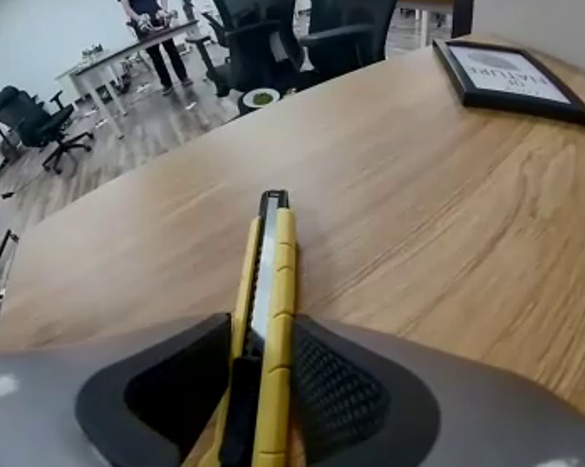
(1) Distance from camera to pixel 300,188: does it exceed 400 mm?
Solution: no
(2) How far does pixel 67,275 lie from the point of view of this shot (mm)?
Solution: 166 mm
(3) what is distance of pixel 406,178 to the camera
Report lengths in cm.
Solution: 17.2 cm
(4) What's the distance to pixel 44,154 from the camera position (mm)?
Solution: 2472 mm
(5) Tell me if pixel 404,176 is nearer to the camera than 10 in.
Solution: yes
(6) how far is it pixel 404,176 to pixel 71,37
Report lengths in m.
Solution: 6.140 m
